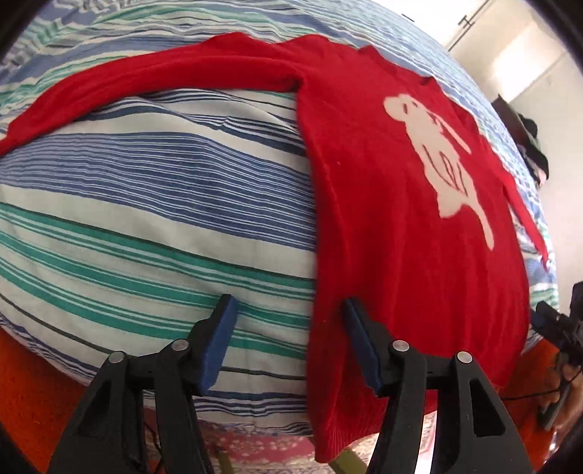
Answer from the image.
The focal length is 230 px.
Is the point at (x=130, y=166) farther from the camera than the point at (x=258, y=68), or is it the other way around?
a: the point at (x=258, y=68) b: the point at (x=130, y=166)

a

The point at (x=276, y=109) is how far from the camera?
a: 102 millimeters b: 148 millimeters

b

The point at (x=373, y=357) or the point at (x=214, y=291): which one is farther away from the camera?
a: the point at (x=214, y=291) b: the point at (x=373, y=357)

a

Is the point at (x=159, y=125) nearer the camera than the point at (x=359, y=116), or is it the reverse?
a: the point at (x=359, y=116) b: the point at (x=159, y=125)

b

